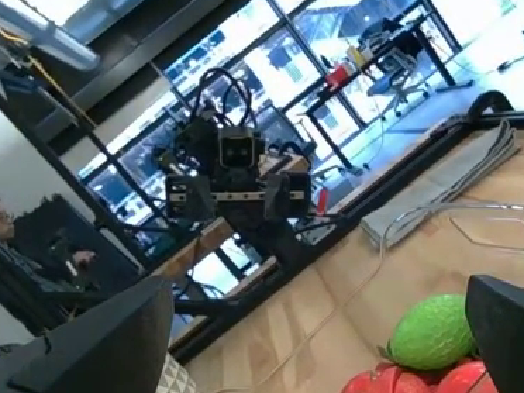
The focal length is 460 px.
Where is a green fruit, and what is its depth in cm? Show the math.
Pixel: (430, 342)
Edges: (421, 301), (435, 368)
Size in pixels = √((435 − 421)² + (368 − 301)²) = 68 px
Physical size ≈ 5.0 cm
Depth = focal length × physical size ÷ size in pixels = 460 × 5.0 ÷ 68 = 33.8 cm
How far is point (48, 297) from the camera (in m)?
0.640
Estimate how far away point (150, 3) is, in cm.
347.0
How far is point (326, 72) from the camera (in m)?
3.670
